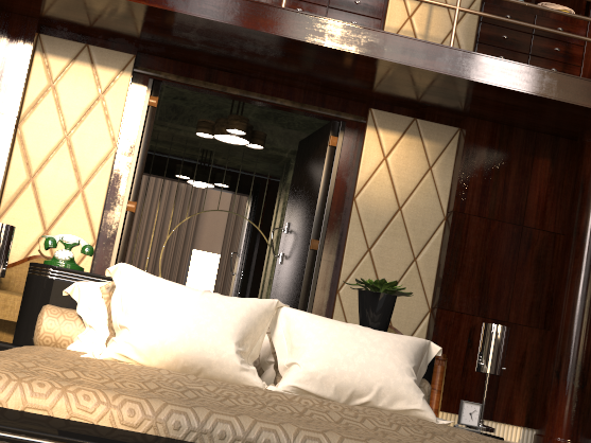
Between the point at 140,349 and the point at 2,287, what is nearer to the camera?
the point at 140,349

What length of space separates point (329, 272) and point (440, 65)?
4.82 ft

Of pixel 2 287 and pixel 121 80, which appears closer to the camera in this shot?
pixel 2 287

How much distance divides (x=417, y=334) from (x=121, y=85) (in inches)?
93.3

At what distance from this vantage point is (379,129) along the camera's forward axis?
5958 millimetres

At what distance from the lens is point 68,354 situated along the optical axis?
9.11 feet

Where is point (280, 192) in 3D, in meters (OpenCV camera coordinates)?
(-0.13, -0.24, 7.77)

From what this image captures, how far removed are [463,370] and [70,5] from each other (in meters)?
3.16

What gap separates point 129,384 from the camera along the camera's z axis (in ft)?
5.50

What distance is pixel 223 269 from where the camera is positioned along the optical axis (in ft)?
24.9

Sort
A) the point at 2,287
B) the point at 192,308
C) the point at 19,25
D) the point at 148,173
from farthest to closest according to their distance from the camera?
the point at 148,173
the point at 19,25
the point at 2,287
the point at 192,308

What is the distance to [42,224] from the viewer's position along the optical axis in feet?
18.0

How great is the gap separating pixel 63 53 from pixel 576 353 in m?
3.50

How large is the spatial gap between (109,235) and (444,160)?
2144mm

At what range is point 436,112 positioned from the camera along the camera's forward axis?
19.8ft

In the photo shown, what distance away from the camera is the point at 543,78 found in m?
5.41

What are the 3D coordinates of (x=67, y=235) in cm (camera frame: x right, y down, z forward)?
(-85, 5, 344)

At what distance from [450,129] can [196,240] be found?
245cm

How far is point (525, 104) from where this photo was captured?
18.3 ft

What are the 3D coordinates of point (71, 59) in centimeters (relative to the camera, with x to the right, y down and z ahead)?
(-135, -98, 562)

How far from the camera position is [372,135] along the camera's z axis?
5952 millimetres

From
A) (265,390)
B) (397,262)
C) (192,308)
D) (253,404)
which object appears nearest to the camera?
(253,404)
